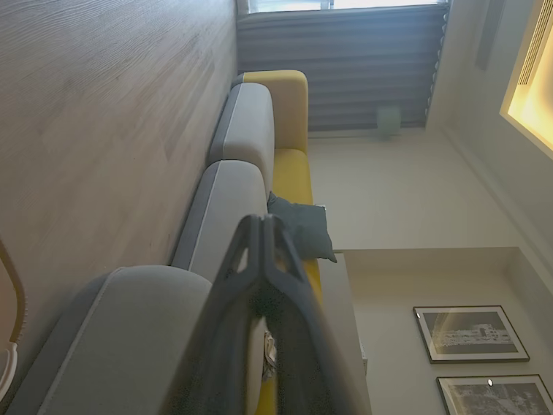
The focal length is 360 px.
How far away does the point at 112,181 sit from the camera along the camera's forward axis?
965 millimetres

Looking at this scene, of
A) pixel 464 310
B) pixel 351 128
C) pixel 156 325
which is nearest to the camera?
pixel 156 325

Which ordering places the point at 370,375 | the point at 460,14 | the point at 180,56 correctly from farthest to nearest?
1. the point at 460,14
2. the point at 370,375
3. the point at 180,56

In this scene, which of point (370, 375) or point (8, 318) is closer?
point (8, 318)

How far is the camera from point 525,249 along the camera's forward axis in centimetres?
251.9

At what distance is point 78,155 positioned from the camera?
806 mm

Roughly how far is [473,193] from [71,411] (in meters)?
3.143

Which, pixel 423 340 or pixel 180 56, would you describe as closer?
pixel 180 56

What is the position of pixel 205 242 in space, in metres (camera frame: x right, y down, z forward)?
(-0.269, 0.130, 1.363)

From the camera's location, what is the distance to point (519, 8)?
2.722 m

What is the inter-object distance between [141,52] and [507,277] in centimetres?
278.0

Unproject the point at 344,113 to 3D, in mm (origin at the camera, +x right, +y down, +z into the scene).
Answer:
(699, -976, 3673)

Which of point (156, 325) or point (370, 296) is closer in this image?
point (156, 325)

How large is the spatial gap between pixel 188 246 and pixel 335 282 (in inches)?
44.65

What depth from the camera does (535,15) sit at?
257.7 centimetres

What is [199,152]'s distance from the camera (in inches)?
69.93

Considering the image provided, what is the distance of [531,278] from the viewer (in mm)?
2431

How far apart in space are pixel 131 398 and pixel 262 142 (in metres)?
1.590

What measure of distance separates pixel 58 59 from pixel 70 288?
1.624ft

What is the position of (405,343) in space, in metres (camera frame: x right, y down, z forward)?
(0.779, 0.827, 2.239)

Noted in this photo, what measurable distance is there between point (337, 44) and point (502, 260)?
7.459ft

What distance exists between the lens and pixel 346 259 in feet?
8.461

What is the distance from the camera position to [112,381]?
1.878 feet
